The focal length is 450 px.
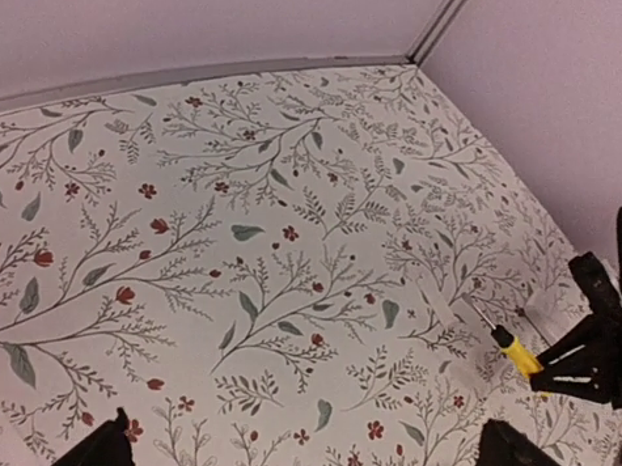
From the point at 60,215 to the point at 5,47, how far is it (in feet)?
0.604

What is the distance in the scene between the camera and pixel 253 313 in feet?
1.207

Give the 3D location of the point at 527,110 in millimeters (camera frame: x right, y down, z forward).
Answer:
(395, -221, 731)

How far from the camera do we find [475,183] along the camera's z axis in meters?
0.642

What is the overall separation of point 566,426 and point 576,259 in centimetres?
25.8

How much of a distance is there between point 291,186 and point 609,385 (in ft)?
1.213

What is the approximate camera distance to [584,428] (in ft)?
1.492

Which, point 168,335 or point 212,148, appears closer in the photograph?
point 168,335

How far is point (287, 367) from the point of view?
353 mm

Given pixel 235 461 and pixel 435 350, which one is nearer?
pixel 235 461

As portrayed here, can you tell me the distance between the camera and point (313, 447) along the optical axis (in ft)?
1.055

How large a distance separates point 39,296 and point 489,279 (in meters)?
0.487

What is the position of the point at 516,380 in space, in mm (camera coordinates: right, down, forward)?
(232, 167, 452)

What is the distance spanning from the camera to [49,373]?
266 mm

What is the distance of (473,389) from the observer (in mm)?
419

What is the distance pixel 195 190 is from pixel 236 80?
196mm

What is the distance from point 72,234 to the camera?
1.090ft

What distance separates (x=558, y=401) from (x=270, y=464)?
0.369 metres

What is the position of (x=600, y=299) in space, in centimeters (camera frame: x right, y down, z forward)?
(22.9, 5.3, 30.1)

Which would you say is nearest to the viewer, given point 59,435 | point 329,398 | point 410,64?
point 59,435

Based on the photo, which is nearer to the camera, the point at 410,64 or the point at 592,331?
the point at 592,331

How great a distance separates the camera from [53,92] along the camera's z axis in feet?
1.314

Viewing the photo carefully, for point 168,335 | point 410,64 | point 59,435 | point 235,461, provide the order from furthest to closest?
point 410,64 → point 168,335 → point 235,461 → point 59,435
